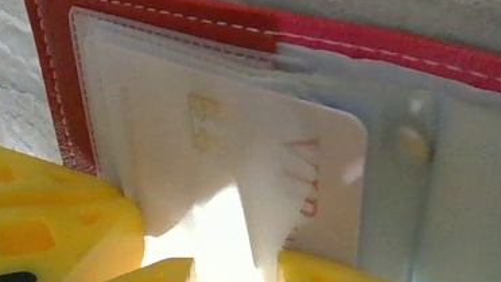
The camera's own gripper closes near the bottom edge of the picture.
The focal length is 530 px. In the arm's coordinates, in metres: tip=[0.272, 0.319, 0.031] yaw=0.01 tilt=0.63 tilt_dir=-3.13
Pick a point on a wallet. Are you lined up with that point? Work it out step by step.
Wallet: at (484, 180)
Going straight down, the gripper lands at: (252, 259)
Gap right in the picture ≈ 0.034 m
Gap up in the picture ≈ 0.030 m
Picture right, in the arm's axes = (cos(yaw), sin(yaw)) = (cos(0.01), sin(0.01)) = (1.000, 0.010)
Picture up, in the arm's axes = (-sin(yaw), cos(yaw)) = (-0.010, 1.000)
Move = gap right · picture right + gap up · picture up = 0.034 · (1.000, 0.010) + 0.030 · (-0.010, 1.000) = (0.034, 0.030) m
Goal = tip + move = (0.272, 0.319) + (0.034, 0.030) = (0.306, 0.349) m
Distance to move = √(0.034² + 0.030²) = 0.045 m
Lined up (within 0.02 m)? 0.045 ≥ 0.02, so no
